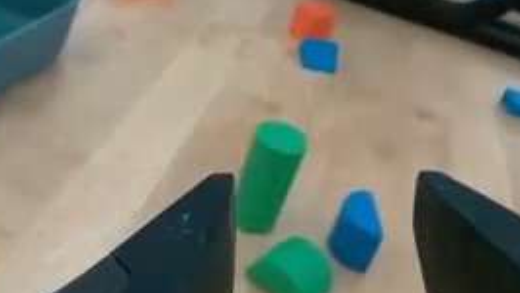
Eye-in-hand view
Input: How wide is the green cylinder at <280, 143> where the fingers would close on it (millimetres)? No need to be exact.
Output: 28 millimeters
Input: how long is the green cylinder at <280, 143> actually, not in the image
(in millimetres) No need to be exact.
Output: 66 millimeters
